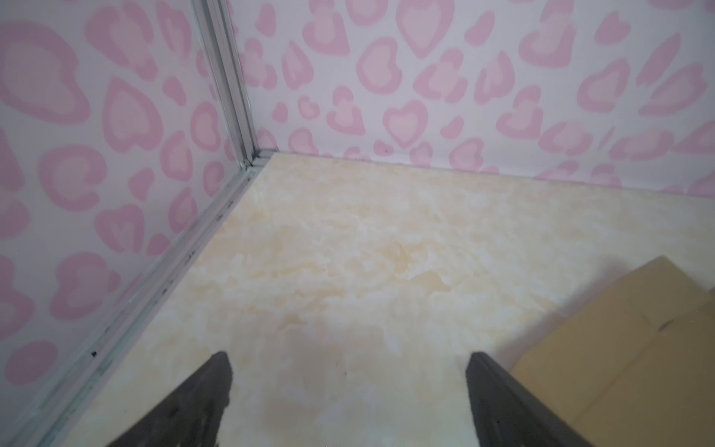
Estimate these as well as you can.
Question: In the wrist-mounted camera's picture, how far above or below the tool's aim does the cardboard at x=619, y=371 appear?
Answer: In the eye-in-hand camera, the up/down gap between the gripper's aim and the cardboard is 11.4 centimeters down.

Question: Left or right: which way must the jaws travel to line up with the cardboard?
Answer: Compared with the jaws, the cardboard is off to the right.

